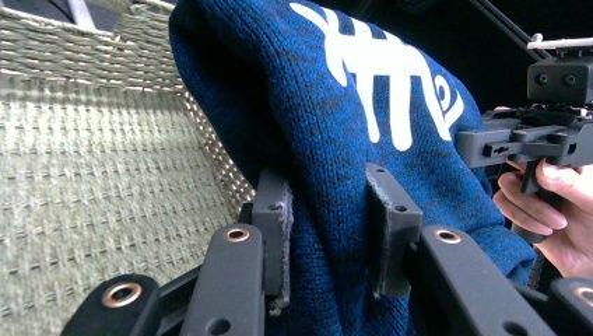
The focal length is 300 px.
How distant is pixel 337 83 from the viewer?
92 mm

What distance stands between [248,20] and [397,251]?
0.072 metres

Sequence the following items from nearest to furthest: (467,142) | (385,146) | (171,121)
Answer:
(385,146), (467,142), (171,121)

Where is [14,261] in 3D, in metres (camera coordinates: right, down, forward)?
(-0.194, 0.064, 0.208)

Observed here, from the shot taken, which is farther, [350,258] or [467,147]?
[467,147]

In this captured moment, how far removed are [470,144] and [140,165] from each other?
294 millimetres

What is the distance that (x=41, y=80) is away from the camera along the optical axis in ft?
0.981

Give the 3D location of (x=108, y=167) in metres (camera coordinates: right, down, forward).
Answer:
(-0.178, -0.001, 0.285)

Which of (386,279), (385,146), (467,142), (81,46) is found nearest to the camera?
(386,279)

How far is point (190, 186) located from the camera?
32.5 cm

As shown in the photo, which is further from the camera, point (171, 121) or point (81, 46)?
point (171, 121)

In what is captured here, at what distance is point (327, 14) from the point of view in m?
0.126

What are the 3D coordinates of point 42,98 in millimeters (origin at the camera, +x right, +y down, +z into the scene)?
(-244, -67, 289)

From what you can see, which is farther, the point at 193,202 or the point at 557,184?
the point at 193,202

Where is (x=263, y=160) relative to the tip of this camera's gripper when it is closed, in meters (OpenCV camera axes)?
(-0.021, -0.010, -0.007)

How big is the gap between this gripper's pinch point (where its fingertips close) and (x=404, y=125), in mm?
81

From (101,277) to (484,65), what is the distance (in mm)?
1415

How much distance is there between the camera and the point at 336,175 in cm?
8.5

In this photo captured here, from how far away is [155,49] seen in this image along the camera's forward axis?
329 mm

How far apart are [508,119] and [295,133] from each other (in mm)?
248

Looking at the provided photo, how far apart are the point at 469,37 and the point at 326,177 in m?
1.454

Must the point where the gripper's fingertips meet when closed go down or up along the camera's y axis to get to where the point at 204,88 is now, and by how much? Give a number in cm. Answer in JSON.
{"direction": "up", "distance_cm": 3.3}

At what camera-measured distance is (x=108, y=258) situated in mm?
241

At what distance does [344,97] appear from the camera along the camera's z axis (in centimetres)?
9.2

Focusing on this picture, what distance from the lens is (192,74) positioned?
0.098m

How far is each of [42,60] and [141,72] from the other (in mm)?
88

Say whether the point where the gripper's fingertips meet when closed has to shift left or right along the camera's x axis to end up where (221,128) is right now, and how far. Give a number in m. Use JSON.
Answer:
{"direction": "left", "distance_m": 0.035}
